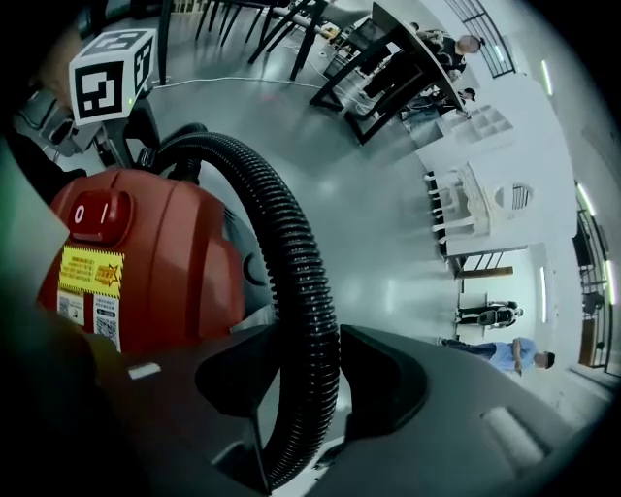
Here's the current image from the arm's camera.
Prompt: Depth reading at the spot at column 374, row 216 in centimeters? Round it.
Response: 90

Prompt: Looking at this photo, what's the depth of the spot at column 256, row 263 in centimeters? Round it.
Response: 17

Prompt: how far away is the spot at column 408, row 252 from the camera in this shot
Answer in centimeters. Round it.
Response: 111

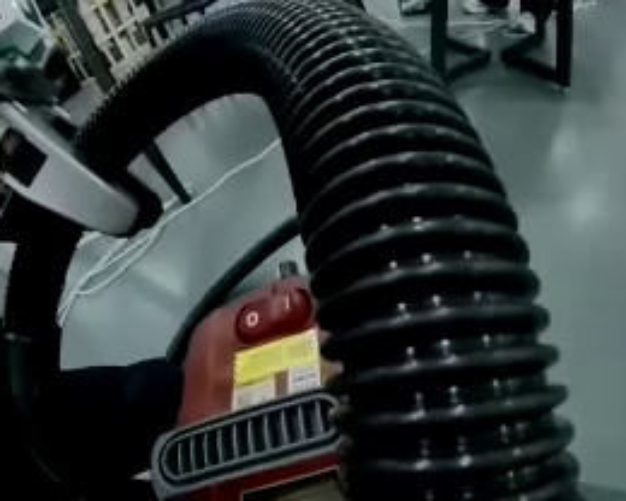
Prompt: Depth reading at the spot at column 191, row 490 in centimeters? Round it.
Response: 17

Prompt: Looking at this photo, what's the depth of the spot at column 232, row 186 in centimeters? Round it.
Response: 123

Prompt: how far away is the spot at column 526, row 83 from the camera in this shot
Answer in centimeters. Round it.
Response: 115

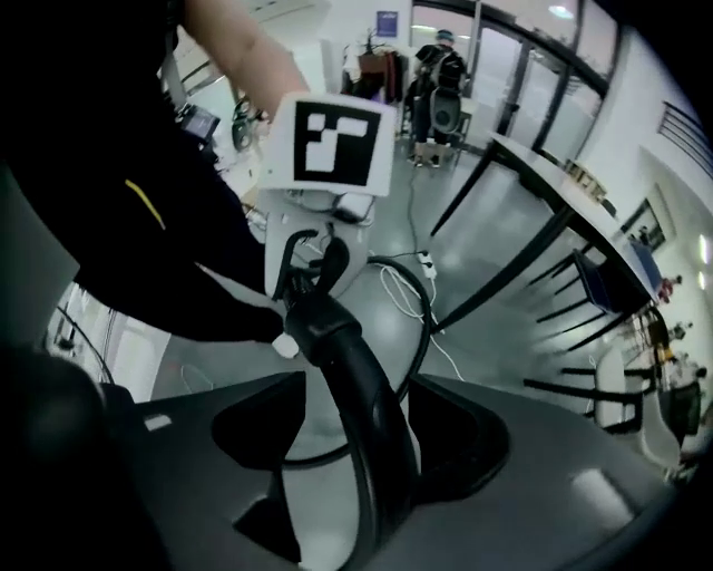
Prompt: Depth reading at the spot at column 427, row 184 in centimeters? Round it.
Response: 152

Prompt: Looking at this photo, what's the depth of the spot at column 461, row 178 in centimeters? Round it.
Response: 166

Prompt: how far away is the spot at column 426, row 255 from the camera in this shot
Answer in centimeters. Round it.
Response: 98

